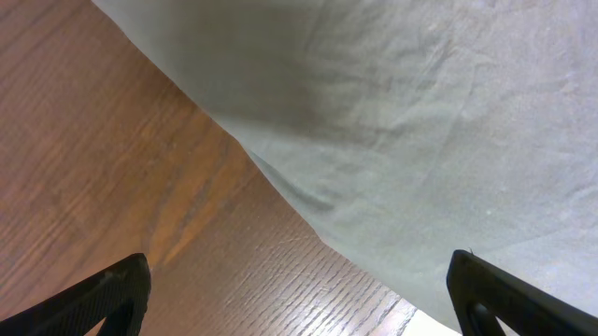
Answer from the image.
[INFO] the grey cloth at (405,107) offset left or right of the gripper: 0.066 metres to the right.
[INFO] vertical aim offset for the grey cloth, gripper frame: 0.027 metres up.
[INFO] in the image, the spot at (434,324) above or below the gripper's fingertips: Below.
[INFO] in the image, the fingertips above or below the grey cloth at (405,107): Below.
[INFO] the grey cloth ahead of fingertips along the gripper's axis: 0.112 metres.
